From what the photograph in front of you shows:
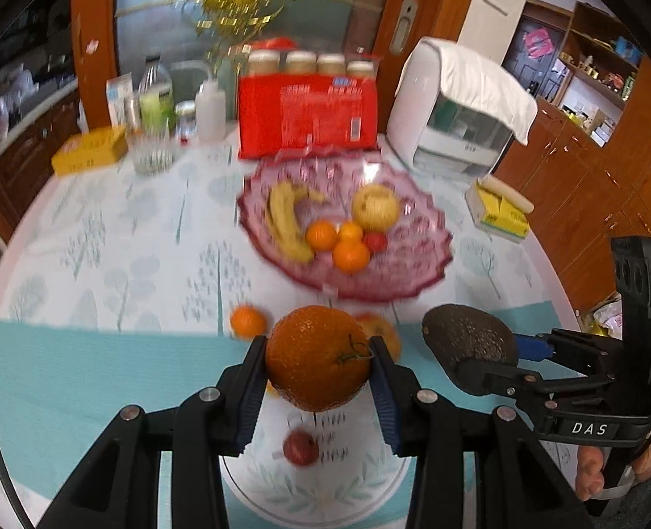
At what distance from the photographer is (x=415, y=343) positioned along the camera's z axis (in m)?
0.314

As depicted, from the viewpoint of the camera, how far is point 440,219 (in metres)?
0.360

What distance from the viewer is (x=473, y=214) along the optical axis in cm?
50.4

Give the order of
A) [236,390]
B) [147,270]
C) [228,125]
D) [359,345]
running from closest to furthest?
[236,390], [359,345], [147,270], [228,125]

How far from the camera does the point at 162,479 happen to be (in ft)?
0.544

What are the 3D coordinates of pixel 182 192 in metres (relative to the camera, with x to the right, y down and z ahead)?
(-0.229, -0.119, 0.391)

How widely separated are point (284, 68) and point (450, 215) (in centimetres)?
41.4

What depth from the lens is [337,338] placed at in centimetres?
9.7

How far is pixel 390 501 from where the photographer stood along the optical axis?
0.195 metres

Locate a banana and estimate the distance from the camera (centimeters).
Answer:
(287, 222), 30.7 centimeters

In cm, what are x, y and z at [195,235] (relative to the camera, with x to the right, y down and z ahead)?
(-17.7, -4.0, 34.6)

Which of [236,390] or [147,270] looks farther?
[147,270]

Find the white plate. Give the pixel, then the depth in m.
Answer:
(316,499), 0.190 m

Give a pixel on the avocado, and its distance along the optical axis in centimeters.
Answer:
[468, 340], 15.5 centimeters

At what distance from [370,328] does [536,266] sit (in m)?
0.477

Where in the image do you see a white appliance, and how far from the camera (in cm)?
(459, 119), 45.1 cm

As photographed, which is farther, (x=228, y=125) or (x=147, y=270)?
(x=228, y=125)

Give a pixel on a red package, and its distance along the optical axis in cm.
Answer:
[307, 112], 43.5 cm

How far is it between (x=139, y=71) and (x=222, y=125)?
286 mm

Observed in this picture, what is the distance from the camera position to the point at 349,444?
23.0cm

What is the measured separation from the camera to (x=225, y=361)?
0.846 feet

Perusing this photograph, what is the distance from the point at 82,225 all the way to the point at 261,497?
459mm

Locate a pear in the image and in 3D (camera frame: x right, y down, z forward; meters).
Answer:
(376, 207), at (0.066, -0.073, 0.345)
